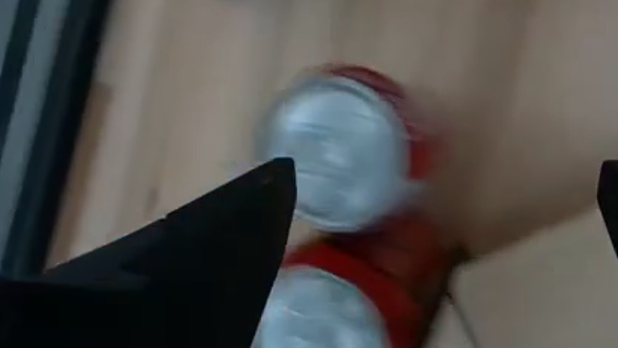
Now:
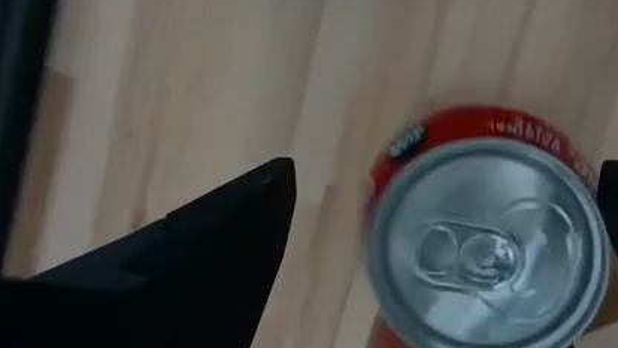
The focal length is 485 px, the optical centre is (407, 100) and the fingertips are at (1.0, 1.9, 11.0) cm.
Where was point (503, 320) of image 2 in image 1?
[335, 186]
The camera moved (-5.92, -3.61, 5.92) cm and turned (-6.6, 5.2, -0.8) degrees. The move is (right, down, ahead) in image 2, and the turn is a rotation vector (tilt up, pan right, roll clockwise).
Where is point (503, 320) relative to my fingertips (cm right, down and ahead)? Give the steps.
Same point in image 1: (335, 186)
Lens distortion: small
With the camera's turn undone = (335, 186) rotated by (6.6, -5.2, 0.8) degrees = (290, 129)
Shift in x = 290 - 503 = -213 px
Pixels from centre = 290 - 407 = -117 px
Depth = (focal length · move right - pixels from centre · move ahead) / shift = (485 · (-5.92) - (-117) · 5.92) / (-213) = (-2871.2 - (-692.64)) / (-213) = -2178.56 / (-213) = 10.2 cm
Right of the camera = (x - centre x) · depth / focal length = (503 - 407) · 10.2 / 485 = 2.0 cm
Down from the camera = (y - centre y) · depth / focal length = (320 - 100) · 10.2 / 485 = 4.6 cm
From the fingertips = (right, down, depth) - fingertips = (2.0, 4.6, 10.2) - (1.0, 1.9, 11.0) = (1.0, 2.7, -0.8) cm
Is that point where the fingertips would close? no
